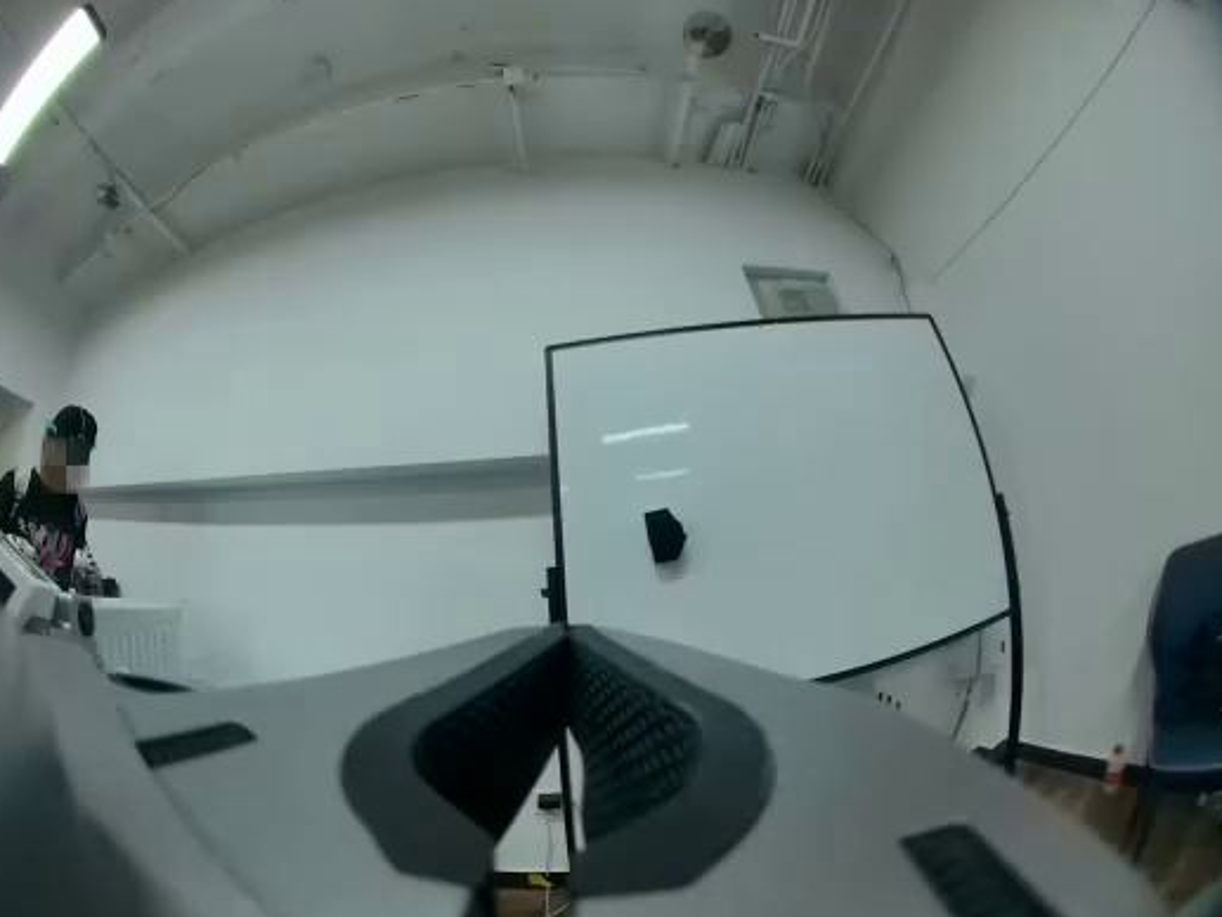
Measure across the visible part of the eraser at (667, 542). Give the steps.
Actual span ≈ 12.0 cm
Edges: (660, 508), (672, 564)
Span in pixels = √((672 − 660)² + (564 − 508)²) = 57 px
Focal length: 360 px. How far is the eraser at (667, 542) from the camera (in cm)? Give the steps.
Depth = focal length × actual span / span in pixels = 360 × 12.0 / 57 = 75.8 cm
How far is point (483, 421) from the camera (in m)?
1.048
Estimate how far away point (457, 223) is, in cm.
141.4
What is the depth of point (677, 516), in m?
0.756
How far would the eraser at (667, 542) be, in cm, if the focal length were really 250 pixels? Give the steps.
Depth = focal length × actual span / span in pixels = 250 × 12.0 / 57 = 52.6 cm
